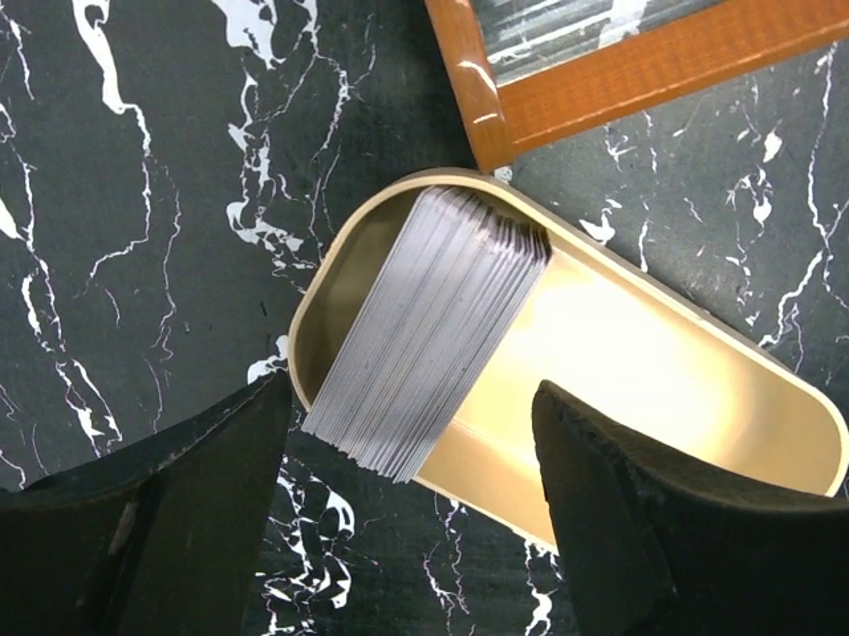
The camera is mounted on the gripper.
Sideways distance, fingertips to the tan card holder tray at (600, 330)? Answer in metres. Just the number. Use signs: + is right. 0.074
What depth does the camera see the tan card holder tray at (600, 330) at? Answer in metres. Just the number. 0.205
